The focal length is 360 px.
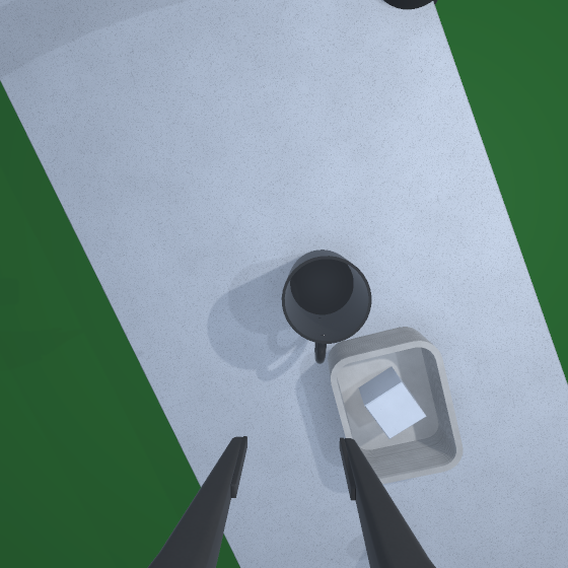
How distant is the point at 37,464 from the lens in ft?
4.10

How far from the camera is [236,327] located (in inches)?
18.51

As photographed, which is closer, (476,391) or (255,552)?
(476,391)

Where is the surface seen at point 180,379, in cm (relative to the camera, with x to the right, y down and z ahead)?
(-14.1, 13.0, 48.6)

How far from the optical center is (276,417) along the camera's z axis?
0.48 meters

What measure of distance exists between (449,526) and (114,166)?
654 mm

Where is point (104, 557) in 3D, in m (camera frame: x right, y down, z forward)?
(-0.643, 0.982, 1.287)

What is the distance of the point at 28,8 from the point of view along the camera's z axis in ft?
1.41

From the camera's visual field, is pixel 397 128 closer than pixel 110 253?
Yes

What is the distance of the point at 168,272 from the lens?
465 mm

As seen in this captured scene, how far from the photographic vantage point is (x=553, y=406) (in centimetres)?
45.8

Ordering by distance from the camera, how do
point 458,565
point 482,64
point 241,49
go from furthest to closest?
point 482,64, point 458,565, point 241,49

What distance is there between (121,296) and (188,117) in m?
0.24

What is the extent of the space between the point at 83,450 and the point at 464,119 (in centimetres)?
143.2

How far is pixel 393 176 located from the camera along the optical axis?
430mm

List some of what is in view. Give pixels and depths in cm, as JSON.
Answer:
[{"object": "cube", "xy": [391, 403], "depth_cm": 41.5}, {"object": "bin", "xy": [424, 382], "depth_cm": 46.1}, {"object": "mug", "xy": [326, 299], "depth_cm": 45.3}]

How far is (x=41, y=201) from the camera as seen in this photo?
3.650ft

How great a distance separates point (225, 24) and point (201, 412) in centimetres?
48.6
